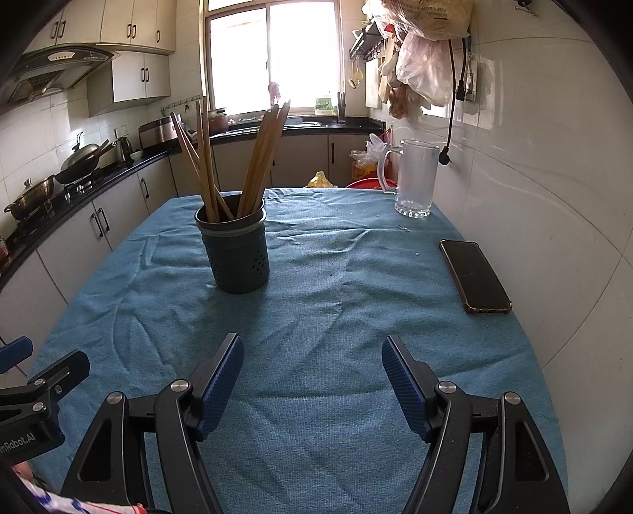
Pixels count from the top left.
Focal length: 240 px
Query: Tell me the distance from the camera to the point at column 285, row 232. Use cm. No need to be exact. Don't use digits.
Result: Forty-one centimetres.
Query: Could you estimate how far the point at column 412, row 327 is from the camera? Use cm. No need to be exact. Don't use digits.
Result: Twenty-five centimetres.
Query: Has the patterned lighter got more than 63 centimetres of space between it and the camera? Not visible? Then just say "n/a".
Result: n/a
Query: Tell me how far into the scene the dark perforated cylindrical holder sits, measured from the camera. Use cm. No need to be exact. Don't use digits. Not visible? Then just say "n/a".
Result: Twenty-six centimetres.
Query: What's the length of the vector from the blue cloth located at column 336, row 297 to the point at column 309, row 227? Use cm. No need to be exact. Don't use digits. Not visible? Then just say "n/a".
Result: Seventeen centimetres.
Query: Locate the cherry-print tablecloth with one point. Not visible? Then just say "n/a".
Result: n/a
